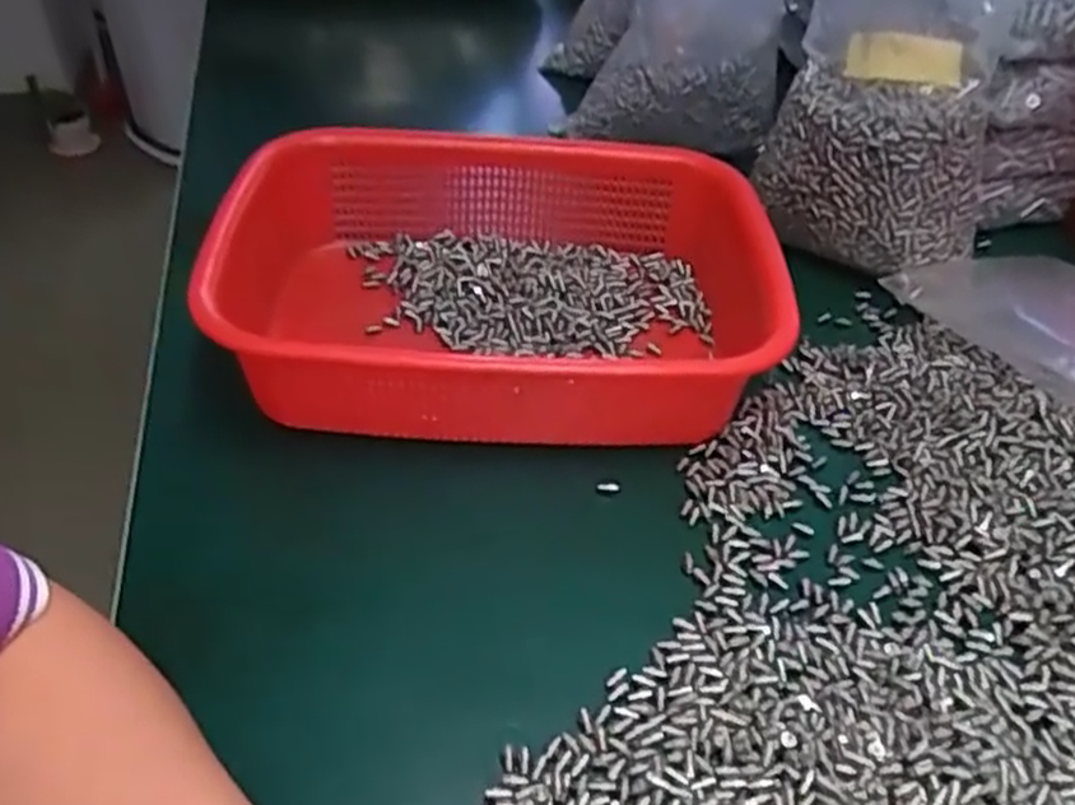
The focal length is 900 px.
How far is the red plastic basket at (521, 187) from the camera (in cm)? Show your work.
Endpoints: (191, 271), (798, 306)
Physical size ~ 32.8 cm
Size in the image = sqrt((798 - 191)**2 + (306 - 271)**2) = 608 px
Distance from the camera = focal length * physical size / size in the image = 900 * 32.8 / 608 = 48.6 cm
